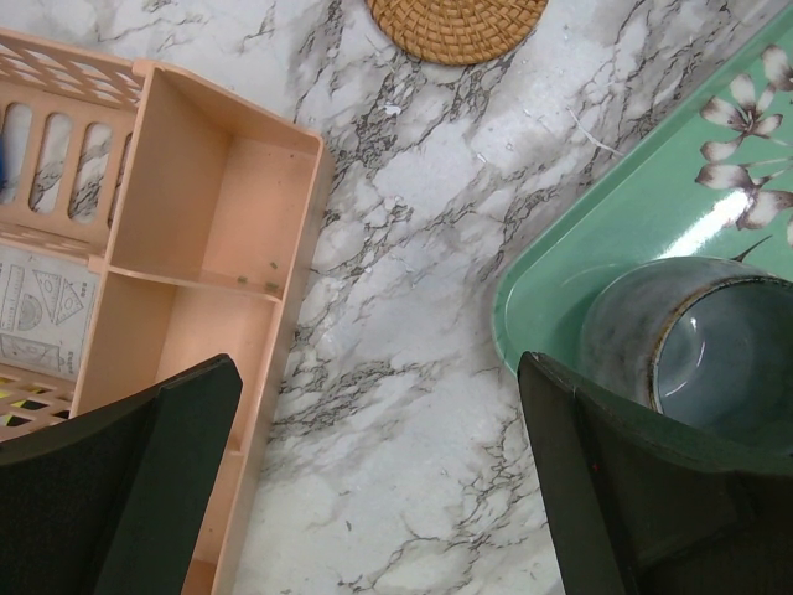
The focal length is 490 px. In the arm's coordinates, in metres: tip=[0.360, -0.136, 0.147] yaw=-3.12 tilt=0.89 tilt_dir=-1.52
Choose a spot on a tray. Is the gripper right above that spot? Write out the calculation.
Tray: pixel (673, 201)
Going straight down, the gripper lands at: (394, 338)
Error right in the picture ≈ 0.157 m
Error up in the picture ≈ 0.078 m
Picture right, in the arm's axes = (cos(yaw), sin(yaw)) = (cos(-3.12), sin(-3.12)) = (-1.000, -0.022)
Picture up, in the arm's axes = (-sin(yaw), cos(yaw)) = (0.022, -1.000)
Move = error right · picture right + error up · picture up = 0.157 · (-1.000, -0.022) + 0.078 · (0.022, -1.000) = (-0.155, -0.081) m
Goal = tip + move = (0.360, -0.136) + (-0.155, -0.081) = (0.205, -0.217) m
Length of the move = √((-0.155)² + (-0.081)²) = 0.175 m
Lined up (within 0.02 m)? 0.175 ≥ 0.02, so no
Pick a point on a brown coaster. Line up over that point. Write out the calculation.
Brown coaster: pixel (444, 31)
Going straight down, the gripper lands at: (394, 338)
Error right in the picture ≈ 0.028 m
Error up in the picture ≈ 0.171 m
Picture right, in the arm's axes = (cos(yaw), sin(yaw)) = (cos(-3.12), sin(-3.12)) = (-1.000, -0.022)
Picture up, in the arm's axes = (-sin(yaw), cos(yaw)) = (0.022, -1.000)
Move = error right · picture right + error up · picture up = 0.028 · (-1.000, -0.022) + 0.171 · (0.022, -1.000) = (-0.024, -0.172) m
Goal = tip + move = (0.360, -0.136) + (-0.024, -0.172) = (0.336, -0.308) m
Length of the move = √((-0.024)² + (-0.172)²) = 0.174 m
Already lined up (within 0.02 m)? 0.174 ≥ 0.02, so no
